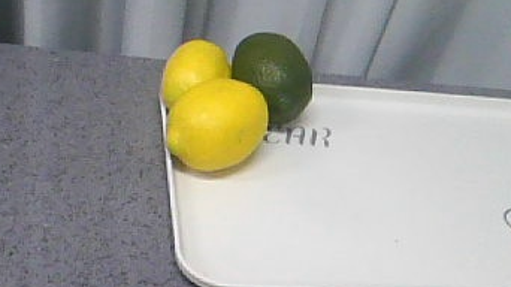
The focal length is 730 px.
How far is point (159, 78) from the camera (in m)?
0.649
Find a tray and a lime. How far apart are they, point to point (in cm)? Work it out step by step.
Tray: at (398, 193), depth: about 55.6 cm
Lime: at (269, 62), depth: about 57.1 cm
Difference in the image plane: about 14.1 cm
Depth difference = 57.1 - 55.6 = 1.5 cm
Straight-line distance = sqrt(difference in the image plane^2 + depth difference^2) = sqrt(14.1^2 + 1.5^2) = 14.2 cm
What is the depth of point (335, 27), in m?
0.689
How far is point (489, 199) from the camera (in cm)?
56.7
